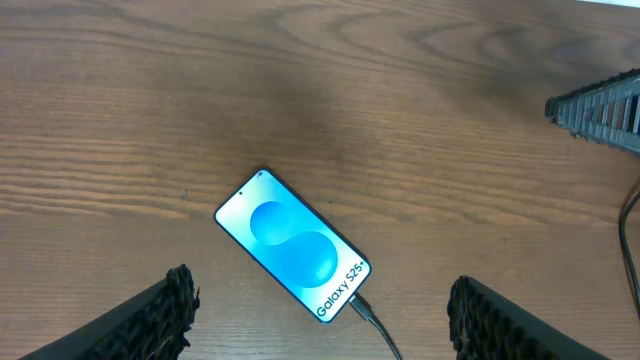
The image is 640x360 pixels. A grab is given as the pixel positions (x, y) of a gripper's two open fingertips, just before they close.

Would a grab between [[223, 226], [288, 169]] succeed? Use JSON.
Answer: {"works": false, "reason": "finger_hits_object"}

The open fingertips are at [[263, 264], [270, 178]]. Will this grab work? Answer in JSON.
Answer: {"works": false, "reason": "too_narrow"}

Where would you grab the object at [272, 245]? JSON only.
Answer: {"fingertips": [[261, 277], [321, 211]]}

